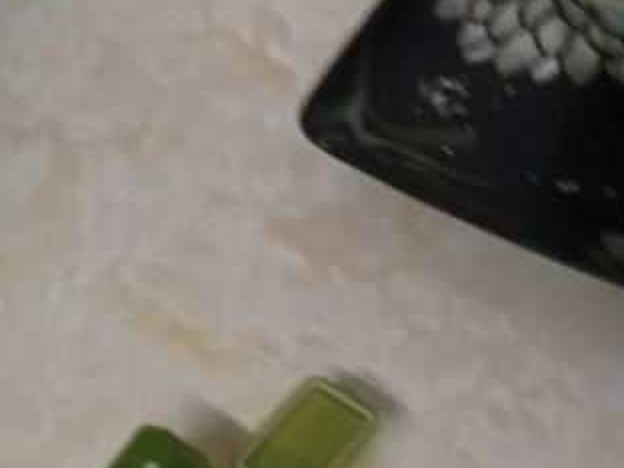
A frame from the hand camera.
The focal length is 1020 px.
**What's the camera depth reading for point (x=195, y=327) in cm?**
About 35.0 cm.

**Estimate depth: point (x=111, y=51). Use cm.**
I'd say 43.5 cm.

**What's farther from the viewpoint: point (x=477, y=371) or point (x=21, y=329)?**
That's point (x=21, y=329).

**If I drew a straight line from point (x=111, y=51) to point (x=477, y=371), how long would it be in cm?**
My estimate is 22.1 cm.

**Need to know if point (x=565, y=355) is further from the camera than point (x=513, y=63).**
No.

